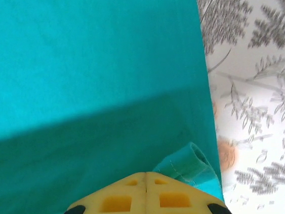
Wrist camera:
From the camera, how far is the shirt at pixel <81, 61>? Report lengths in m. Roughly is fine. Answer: 0.18m
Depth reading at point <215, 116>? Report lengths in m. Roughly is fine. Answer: 0.17m
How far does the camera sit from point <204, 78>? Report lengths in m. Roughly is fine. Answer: 0.17m
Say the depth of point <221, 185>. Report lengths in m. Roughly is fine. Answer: 0.17m
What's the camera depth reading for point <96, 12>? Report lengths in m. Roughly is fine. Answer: 0.17m
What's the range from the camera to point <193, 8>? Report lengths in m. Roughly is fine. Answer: 0.16m
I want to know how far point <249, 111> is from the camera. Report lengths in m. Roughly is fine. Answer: 0.16m
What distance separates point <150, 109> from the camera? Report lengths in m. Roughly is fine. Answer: 0.17m
